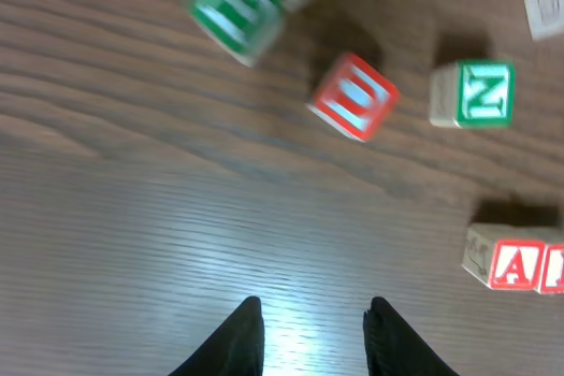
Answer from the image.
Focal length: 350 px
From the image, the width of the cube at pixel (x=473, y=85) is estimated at 4 cm.
